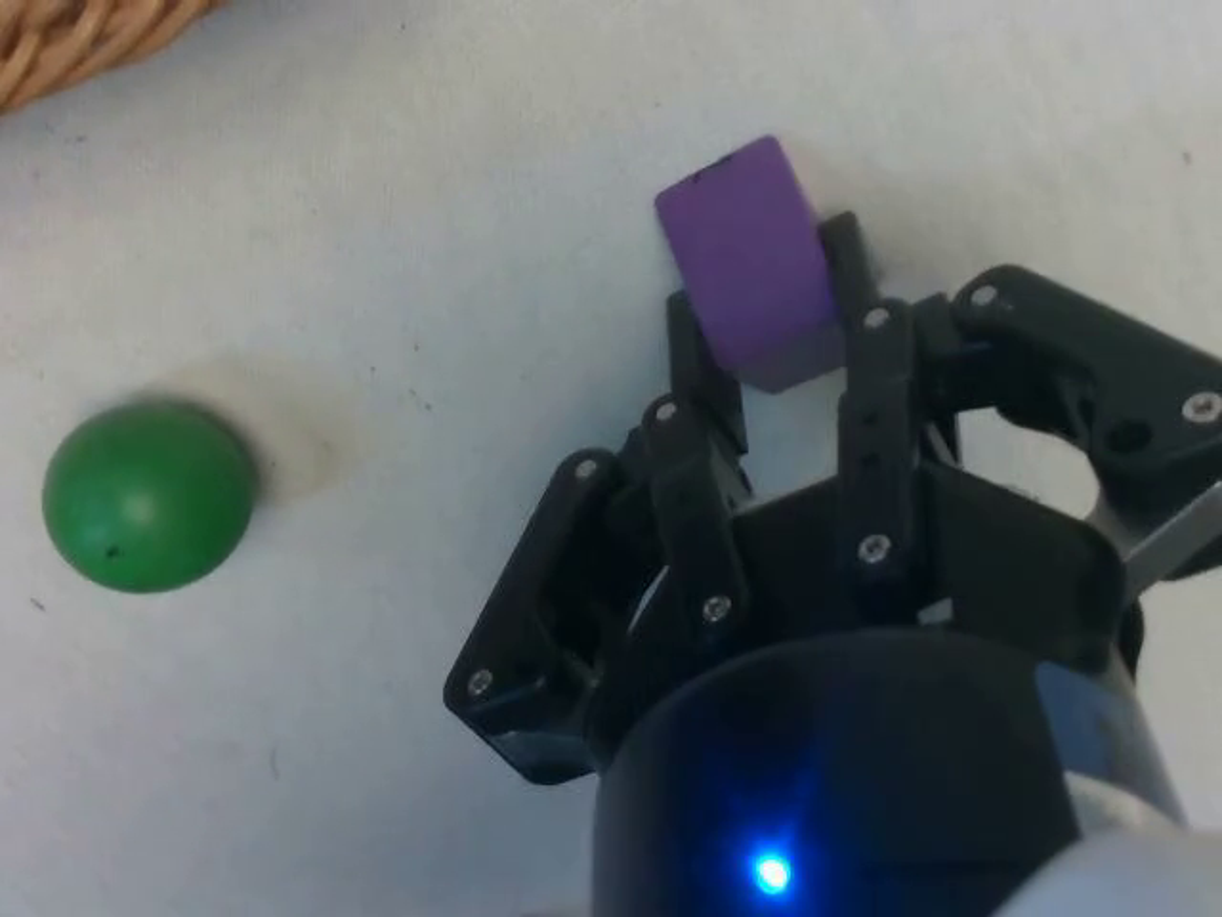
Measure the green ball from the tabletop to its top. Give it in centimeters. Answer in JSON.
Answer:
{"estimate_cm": 4.2}
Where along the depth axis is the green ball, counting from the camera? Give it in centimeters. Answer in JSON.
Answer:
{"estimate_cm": 24.7}
